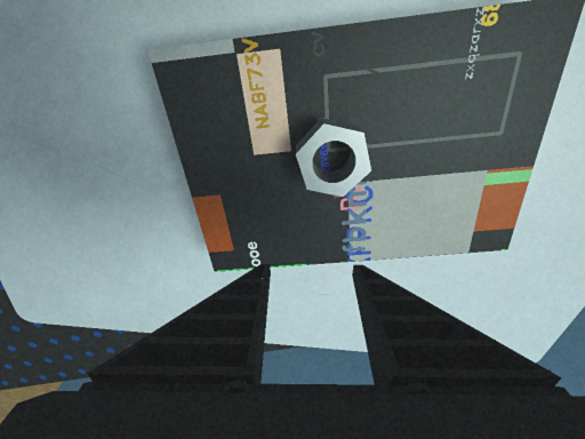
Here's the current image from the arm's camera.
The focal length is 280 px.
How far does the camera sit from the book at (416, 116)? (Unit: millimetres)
Roughly 139 millimeters.

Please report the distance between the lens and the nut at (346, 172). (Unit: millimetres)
Roughly 142 millimeters.

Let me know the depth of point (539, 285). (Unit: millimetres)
Roughly 225 millimeters.

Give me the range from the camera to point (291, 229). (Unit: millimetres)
Roughly 171 millimeters.

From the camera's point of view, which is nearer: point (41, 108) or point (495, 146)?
Point (495, 146).

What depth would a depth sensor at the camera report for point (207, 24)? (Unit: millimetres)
Roughly 146 millimeters.

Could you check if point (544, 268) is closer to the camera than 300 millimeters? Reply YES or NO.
YES.

